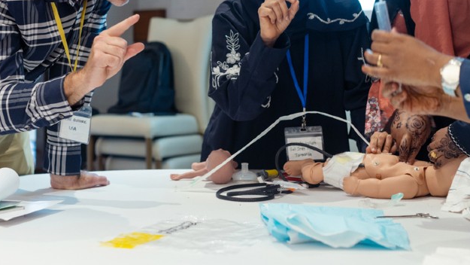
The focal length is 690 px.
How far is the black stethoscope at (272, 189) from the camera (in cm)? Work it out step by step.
Edges: (227, 200), (313, 146)
True size ≈ 23.9 cm
Size in pixels = √((313 − 227)² + (200 − 146)²) = 102 px
Depth = focal length × true size ÷ size in pixels = 690 × 23.9 ÷ 102 = 161.7 cm
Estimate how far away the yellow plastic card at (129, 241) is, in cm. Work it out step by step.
Edges: (106, 246), (157, 233)
True size ≈ 9.3 cm
Size in pixels = √((157 − 106)² + (246 − 233)²) = 53 px
Depth = focal length × true size ÷ size in pixels = 690 × 9.3 ÷ 53 = 121.1 cm
